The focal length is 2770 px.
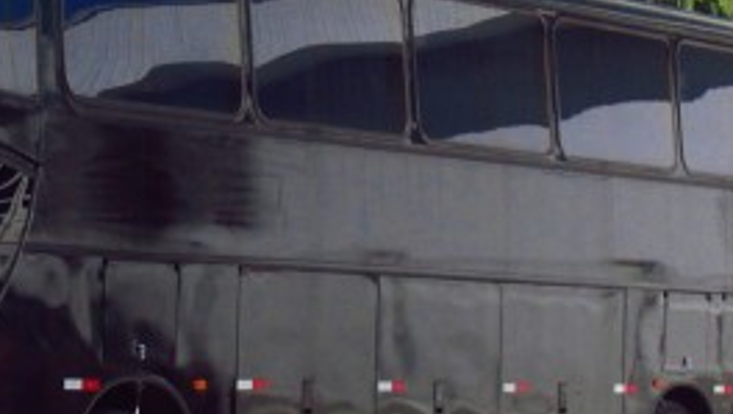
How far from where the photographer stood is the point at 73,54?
1490 centimetres

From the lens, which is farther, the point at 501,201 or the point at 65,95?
the point at 501,201

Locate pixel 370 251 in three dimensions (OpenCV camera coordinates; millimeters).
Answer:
(26, 276, 17249)

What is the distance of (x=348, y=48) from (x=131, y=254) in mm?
2609

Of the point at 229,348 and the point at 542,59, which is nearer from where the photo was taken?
the point at 229,348

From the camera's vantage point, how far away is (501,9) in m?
19.0

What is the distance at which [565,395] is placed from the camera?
1936 centimetres

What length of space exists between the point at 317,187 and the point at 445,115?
1.59m

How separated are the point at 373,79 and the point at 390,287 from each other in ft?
4.31

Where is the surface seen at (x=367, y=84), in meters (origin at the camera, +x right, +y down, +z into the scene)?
(0.01, -0.76, 17.35)

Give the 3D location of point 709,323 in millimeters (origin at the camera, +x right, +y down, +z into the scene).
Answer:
(2575, 879, 21112)

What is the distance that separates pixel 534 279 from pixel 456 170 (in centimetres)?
126

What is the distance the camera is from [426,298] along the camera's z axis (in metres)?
17.9

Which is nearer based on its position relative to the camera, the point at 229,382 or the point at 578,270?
the point at 229,382

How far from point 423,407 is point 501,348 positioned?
1.05 metres

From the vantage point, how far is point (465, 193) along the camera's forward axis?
18175 millimetres

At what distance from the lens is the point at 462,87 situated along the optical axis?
1829cm

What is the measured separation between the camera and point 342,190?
17.0 meters

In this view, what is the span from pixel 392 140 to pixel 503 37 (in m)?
1.85

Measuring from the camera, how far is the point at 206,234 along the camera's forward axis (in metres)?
15.8

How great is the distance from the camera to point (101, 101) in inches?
593
